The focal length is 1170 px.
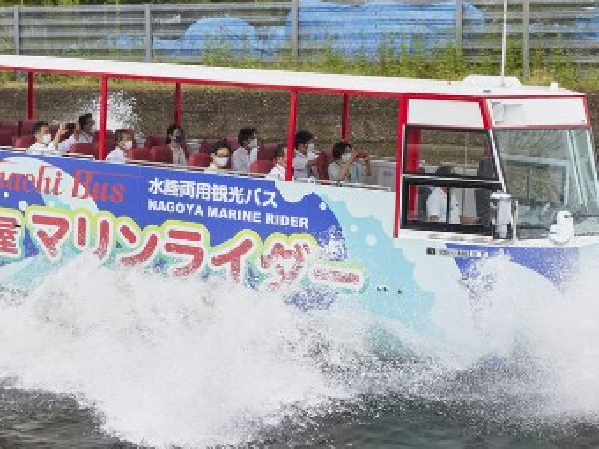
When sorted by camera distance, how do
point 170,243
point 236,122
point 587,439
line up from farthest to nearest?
point 236,122 → point 170,243 → point 587,439

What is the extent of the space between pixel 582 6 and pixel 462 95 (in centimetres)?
990

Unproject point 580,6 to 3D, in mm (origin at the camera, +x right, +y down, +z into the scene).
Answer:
(4673, -3644, 19720)

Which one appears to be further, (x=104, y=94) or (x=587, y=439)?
(x=104, y=94)

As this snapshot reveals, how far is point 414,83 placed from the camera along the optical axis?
1150 centimetres

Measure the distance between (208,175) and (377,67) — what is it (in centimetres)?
964

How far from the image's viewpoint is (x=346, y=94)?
11.9m

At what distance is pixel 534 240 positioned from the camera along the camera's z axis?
10543 millimetres

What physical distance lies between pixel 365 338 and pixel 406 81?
2.63 meters

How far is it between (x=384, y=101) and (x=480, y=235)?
7.80m

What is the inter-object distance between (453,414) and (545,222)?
193 cm

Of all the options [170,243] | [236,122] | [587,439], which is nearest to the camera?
[587,439]

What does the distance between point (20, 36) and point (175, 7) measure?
401 cm

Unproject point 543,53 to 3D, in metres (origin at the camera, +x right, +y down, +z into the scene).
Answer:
(4.11, -2.89, 19.96)

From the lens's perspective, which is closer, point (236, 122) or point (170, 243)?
point (170, 243)

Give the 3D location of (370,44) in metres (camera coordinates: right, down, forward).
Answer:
(1.29, -3.27, 21.35)

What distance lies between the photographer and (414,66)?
20523 millimetres

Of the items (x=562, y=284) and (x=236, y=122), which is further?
(x=236, y=122)

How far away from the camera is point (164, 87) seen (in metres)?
21.1

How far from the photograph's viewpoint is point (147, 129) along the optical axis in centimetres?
2035

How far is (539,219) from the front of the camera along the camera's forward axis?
1072cm

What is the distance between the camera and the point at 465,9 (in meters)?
20.6

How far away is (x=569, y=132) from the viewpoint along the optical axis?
36.4 feet
